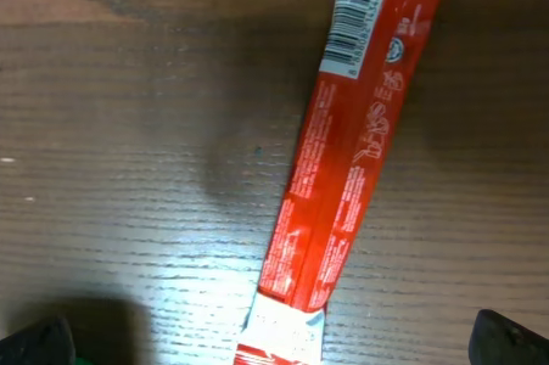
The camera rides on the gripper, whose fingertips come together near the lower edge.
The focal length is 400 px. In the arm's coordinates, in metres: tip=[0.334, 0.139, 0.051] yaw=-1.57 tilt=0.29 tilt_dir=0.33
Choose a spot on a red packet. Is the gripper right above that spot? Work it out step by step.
Red packet: pixel (382, 16)
Spot straight below the gripper: (277, 278)
Gap right in the image ≈ 0.033 m
Gap up in the image ≈ 0.090 m
Image right, in the arm's axes = (cos(yaw), sin(yaw)) = (cos(-1.57), sin(-1.57)) = (0.001, -1.000)
Image up, in the arm's axes = (-sin(yaw), cos(yaw)) = (1.000, 0.001)
Move = gap right × image right + gap up × image up = 0.033 × (0.001, -1.000) + 0.090 × (1.000, 0.001) = (0.090, -0.033) m
Goal = tip + move = (0.334, 0.139) + (0.090, -0.033) = (0.424, 0.106) m
Length of the move = √(0.090² + (-0.033)²) = 0.096 m
Lined up (within 0.02 m)? 0.096 ≥ 0.02, so no
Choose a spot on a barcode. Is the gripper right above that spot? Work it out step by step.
Barcode: pixel (353, 23)
Spot straight below the gripper: (277, 278)
Gap right in the image ≈ 0.023 m
Gap up in the image ≈ 0.088 m
Image right, in the arm's axes = (cos(yaw), sin(yaw)) = (cos(-1.57), sin(-1.57)) = (0.001, -1.000)
Image up, in the arm's axes = (-sin(yaw), cos(yaw)) = (1.000, 0.001)
Move = gap right × image right + gap up × image up = 0.023 × (0.001, -1.000) + 0.088 × (1.000, 0.001) = (0.088, -0.023) m
Goal = tip + move = (0.334, 0.139) + (0.088, -0.023) = (0.422, 0.116) m
Length of the move = √(0.088² + (-0.023)²) = 0.091 m
Lined up (within 0.02 m)? 0.091 ≥ 0.02, so no
